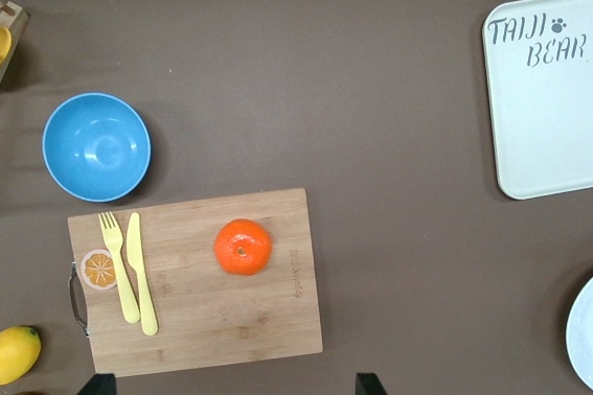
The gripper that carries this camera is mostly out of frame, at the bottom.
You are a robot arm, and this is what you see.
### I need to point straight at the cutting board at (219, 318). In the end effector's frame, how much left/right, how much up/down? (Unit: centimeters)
5.2 cm left, 10.0 cm down.

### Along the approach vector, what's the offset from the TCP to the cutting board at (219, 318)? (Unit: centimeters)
About 40.2 cm.

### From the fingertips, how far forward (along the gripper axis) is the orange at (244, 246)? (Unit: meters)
About 0.342 m.

